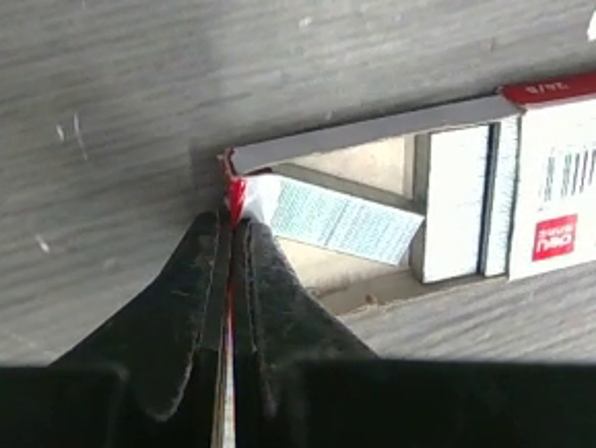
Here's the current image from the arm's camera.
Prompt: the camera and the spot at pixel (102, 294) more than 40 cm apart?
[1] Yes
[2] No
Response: 2

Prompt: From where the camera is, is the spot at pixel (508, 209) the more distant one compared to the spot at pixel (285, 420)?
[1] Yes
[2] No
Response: 1

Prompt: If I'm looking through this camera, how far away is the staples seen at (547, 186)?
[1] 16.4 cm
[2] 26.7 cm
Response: 1

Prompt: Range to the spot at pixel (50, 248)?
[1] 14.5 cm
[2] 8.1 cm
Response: 1

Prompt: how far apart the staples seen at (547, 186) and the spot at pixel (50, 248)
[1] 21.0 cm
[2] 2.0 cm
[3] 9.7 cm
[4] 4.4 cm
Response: 3

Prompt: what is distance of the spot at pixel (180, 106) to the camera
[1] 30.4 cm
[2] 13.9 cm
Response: 2

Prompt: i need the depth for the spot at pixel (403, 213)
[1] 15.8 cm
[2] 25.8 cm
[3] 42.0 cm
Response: 1

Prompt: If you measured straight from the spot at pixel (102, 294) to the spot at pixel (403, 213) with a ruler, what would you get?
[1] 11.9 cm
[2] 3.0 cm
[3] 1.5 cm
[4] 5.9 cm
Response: 4

